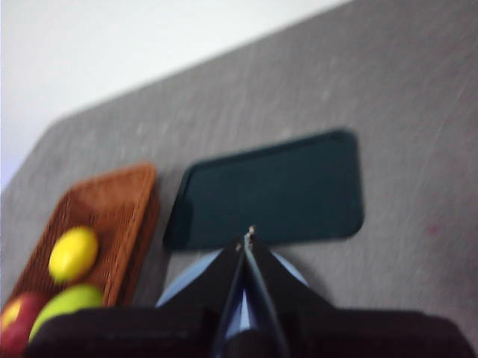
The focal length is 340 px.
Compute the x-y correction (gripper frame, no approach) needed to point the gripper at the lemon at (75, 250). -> 236 millimeters to the left; 193 millimeters down
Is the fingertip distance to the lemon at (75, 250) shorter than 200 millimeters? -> No
